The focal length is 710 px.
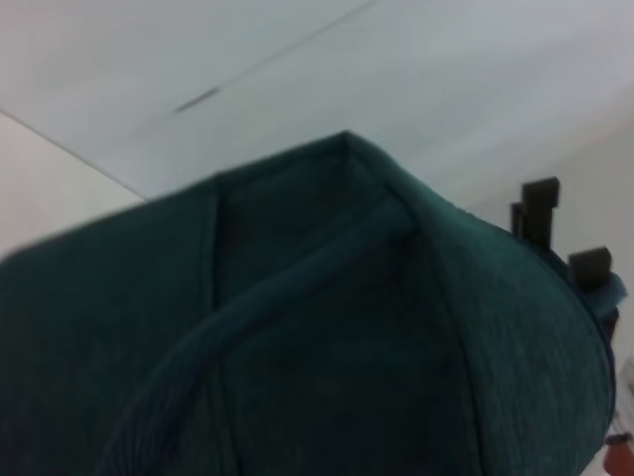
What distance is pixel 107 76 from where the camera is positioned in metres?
0.567

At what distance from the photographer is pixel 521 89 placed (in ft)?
3.425

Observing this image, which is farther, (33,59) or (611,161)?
(611,161)

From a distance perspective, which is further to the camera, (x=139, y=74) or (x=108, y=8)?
(x=139, y=74)

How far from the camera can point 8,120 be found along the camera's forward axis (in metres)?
0.557

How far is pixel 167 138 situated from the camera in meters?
0.701

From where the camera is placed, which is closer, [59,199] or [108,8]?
[108,8]

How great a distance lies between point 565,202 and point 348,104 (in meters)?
0.942

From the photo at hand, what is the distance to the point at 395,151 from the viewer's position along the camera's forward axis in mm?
1035

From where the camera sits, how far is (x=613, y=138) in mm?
1600

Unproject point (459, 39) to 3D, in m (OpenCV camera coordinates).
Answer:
(0.157, -0.219, 0.791)

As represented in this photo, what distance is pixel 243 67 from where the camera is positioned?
25.35 inches

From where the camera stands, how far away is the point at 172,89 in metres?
0.624

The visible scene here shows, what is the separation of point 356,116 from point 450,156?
1.249ft

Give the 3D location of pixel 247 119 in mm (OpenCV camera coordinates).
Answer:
(-73, -123, 739)

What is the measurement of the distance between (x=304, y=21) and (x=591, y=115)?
923 millimetres

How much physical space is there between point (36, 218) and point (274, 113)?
300 mm
